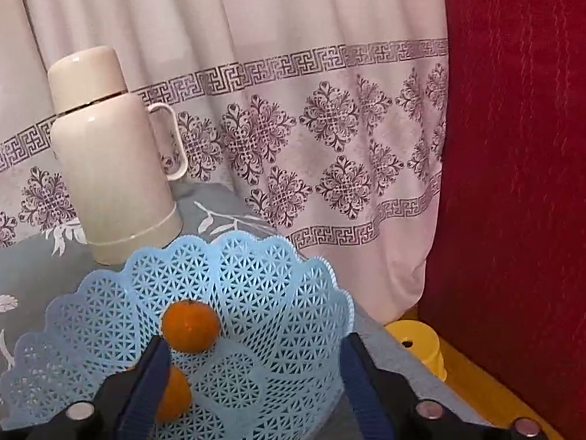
Q1. how wide would u say the orange fruit @ column 189, row 326 is
I need it in centimetres. Leave out the unit.
A1. 4.1

